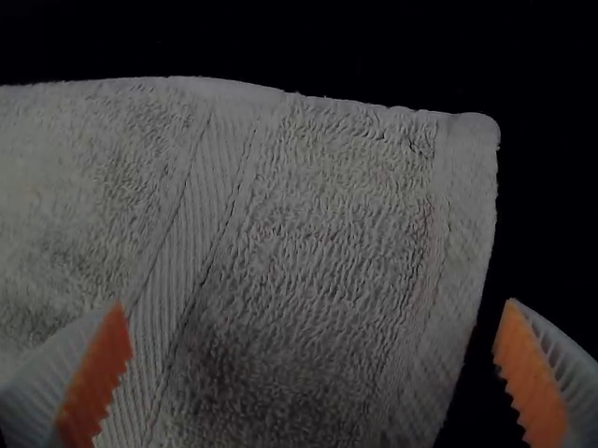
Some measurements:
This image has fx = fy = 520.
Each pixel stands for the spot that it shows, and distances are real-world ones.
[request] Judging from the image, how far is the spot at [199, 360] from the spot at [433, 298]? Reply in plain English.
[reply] Estimated: 2.4 inches.
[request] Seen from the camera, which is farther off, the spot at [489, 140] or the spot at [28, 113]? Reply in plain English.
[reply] The spot at [28, 113] is more distant.
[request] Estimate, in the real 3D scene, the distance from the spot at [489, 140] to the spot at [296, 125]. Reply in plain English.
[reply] Around 2.1 inches, point to point.
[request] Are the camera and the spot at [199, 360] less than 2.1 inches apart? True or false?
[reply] False
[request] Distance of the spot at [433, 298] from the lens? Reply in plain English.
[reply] 4.6 inches, roughly.
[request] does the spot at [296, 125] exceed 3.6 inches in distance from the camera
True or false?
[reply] True
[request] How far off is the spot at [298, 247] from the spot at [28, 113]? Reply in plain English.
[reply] 4.9 inches or so.
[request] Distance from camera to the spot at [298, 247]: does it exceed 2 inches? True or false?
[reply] True
